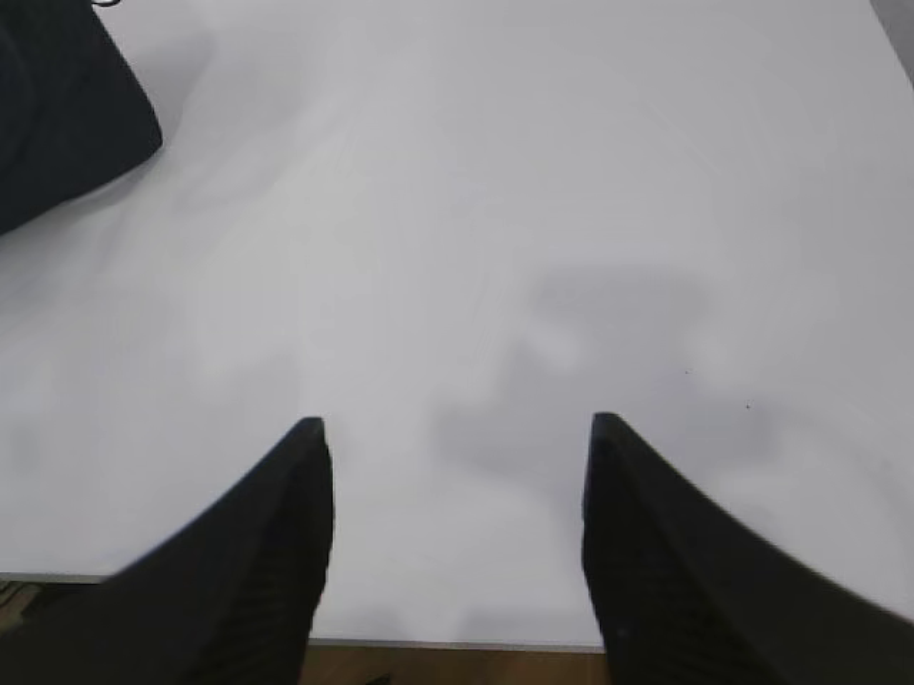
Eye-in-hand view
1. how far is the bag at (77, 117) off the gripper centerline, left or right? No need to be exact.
Roughly 23 centimetres to the left for the bag at (77, 117).
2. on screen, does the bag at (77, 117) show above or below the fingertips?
The bag at (77, 117) appears above the fingertips in the picture.
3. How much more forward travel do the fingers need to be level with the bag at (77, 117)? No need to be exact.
Something like 37 centimetres.
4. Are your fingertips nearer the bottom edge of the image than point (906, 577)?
No.
